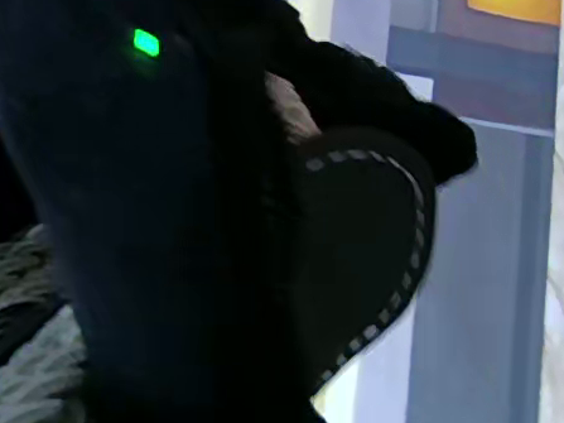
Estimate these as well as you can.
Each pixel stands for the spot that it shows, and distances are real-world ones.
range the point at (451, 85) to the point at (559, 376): 0.194 meters
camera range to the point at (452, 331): 0.431 meters
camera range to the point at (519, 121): 0.471 meters
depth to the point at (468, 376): 0.427 meters
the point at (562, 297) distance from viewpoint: 0.425 meters
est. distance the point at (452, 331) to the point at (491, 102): 0.152 meters
